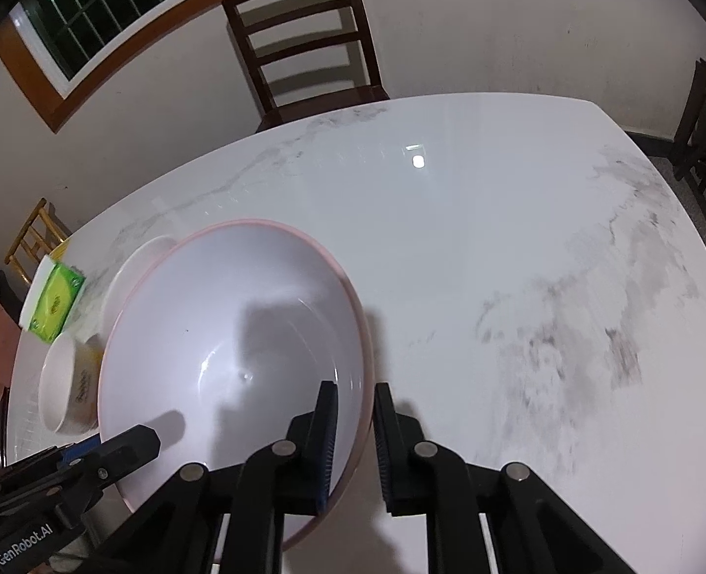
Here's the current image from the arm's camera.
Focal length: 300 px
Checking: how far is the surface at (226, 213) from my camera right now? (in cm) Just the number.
31.5
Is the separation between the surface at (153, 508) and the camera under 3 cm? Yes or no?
No.
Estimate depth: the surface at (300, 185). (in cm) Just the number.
30.5
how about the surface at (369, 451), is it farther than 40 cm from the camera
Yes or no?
No.
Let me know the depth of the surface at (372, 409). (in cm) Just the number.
9.7
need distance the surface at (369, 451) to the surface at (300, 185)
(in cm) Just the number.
26.0
